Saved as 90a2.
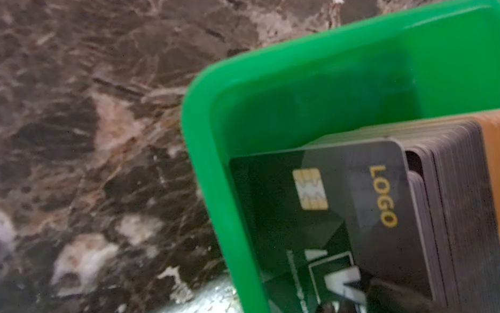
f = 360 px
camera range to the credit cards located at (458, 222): 8.6cm.
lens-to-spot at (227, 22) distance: 11.3cm.
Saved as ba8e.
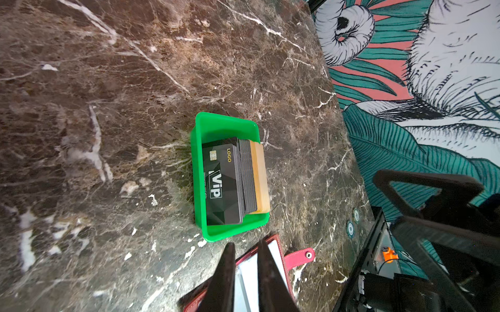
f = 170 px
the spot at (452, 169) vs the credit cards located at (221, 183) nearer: The credit cards located at (221, 183).
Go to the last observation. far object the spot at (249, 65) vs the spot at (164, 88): The spot at (249, 65).
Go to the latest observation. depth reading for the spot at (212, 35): 28.7cm.
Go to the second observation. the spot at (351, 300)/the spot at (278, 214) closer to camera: The spot at (278, 214).
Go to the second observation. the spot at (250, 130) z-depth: 24.9cm.
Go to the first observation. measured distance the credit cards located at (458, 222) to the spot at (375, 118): 5.3cm.
